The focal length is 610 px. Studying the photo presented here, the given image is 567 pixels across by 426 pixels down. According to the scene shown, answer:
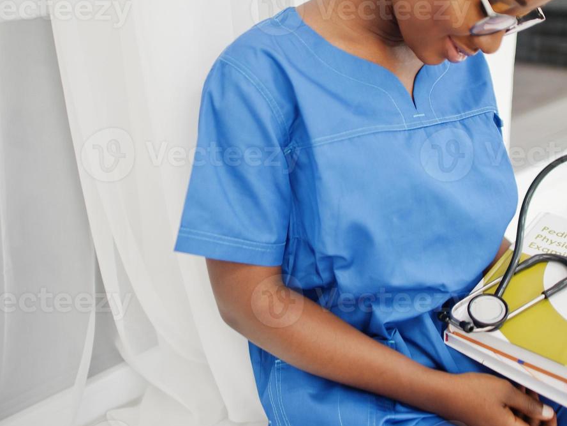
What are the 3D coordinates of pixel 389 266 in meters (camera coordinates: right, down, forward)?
(0.14, 0.07, 0.82)

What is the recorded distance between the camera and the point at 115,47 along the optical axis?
992 mm

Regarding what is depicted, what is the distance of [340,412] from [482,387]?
7.8 inches

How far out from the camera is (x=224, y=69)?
770 mm

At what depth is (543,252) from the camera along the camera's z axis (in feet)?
3.20

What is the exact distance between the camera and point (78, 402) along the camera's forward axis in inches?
44.8

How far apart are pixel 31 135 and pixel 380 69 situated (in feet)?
1.92

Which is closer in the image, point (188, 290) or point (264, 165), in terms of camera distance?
point (264, 165)

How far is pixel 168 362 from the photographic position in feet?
4.03

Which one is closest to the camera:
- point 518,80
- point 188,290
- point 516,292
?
point 516,292

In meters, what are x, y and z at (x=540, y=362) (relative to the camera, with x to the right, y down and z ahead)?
(0.35, 0.20, 0.81)

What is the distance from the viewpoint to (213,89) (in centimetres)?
77

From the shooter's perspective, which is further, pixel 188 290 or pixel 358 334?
pixel 188 290

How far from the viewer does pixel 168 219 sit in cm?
108

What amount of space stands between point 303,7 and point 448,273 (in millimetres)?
442

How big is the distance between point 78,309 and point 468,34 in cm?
83

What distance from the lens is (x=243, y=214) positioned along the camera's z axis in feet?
2.55

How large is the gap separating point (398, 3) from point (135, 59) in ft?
1.40

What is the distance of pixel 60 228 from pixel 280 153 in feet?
1.68

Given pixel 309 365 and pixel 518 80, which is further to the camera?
pixel 518 80

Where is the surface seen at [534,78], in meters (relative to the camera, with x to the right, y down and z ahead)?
(1.53, -0.82, 3.58)

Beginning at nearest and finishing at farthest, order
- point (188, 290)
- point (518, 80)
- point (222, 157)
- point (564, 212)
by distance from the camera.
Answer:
point (222, 157) → point (188, 290) → point (564, 212) → point (518, 80)

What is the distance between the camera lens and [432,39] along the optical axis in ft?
2.51
